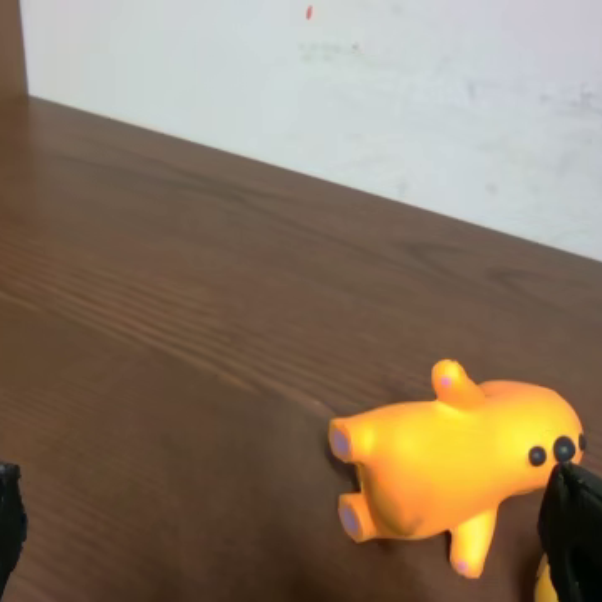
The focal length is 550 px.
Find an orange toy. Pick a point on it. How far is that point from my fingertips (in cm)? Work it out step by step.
Where the fingertips would meet: pixel (269, 494), depth: about 9.5 cm
Orange toy: pixel (462, 450), depth: about 24.6 cm
Forward = object depth - fingertip depth = 24.6 - 9.5 = 15.1 cm
Right of the fingertips: about 8.6 cm
Down from the fingertips: about 3.4 cm
Straight-line distance = sqrt(forward^2 + right^2 + down^2) = sqrt(15.1^2 + 8.6^2 + 3.4^2) = 17.7 cm
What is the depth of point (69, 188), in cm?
51.8
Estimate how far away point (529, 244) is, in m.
0.58
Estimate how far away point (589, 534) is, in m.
0.08
